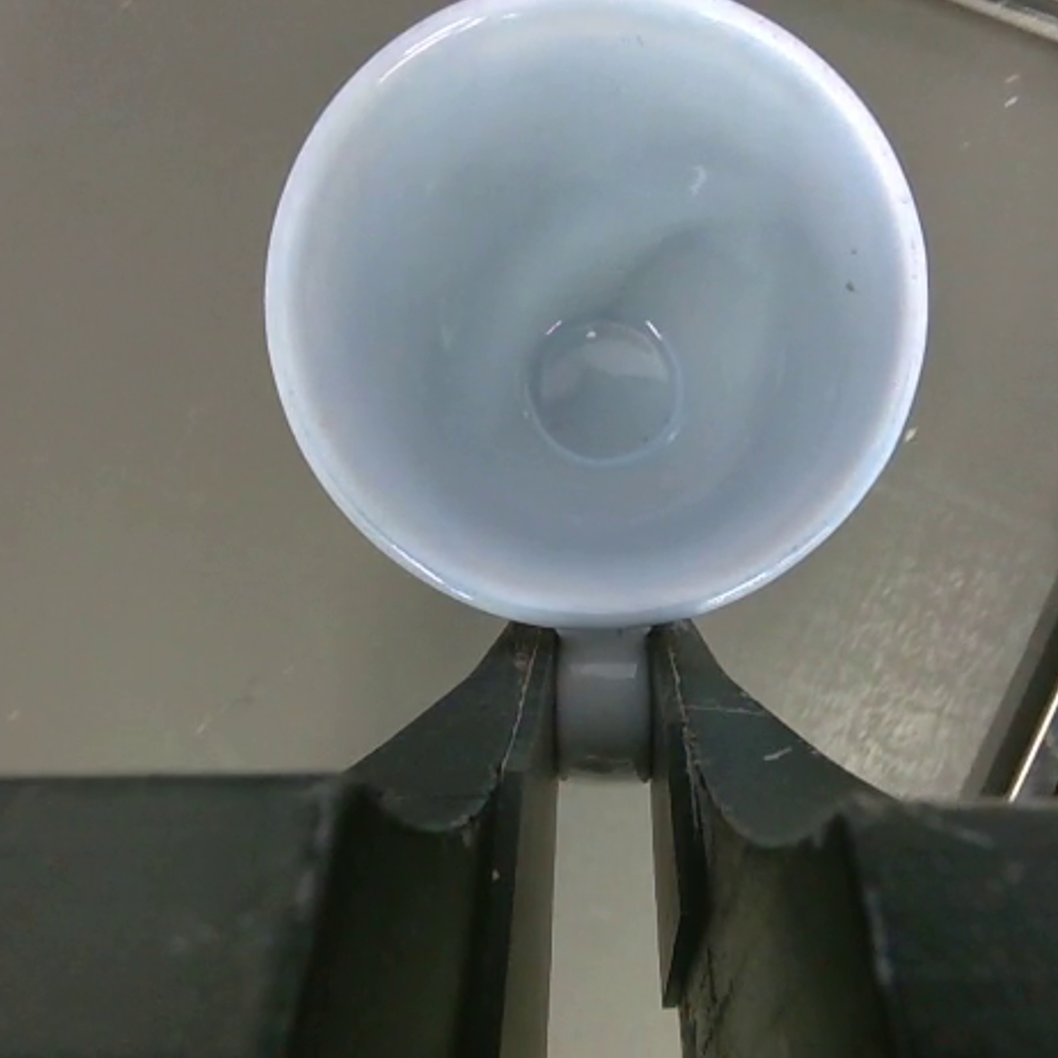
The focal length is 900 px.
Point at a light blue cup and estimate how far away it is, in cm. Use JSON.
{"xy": [596, 255], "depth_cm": 14.8}
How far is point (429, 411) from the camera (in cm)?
13.2
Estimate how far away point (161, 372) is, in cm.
22.2
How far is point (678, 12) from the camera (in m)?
0.110
